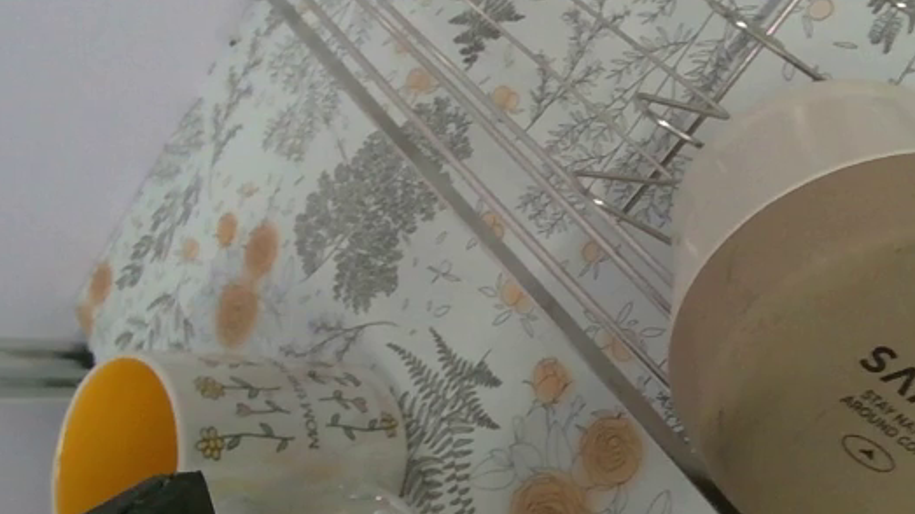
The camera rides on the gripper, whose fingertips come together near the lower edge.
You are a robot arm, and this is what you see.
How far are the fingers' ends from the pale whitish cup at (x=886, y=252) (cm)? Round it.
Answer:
From the end effector fingertips to the pale whitish cup at (x=886, y=252) it is 7 cm.
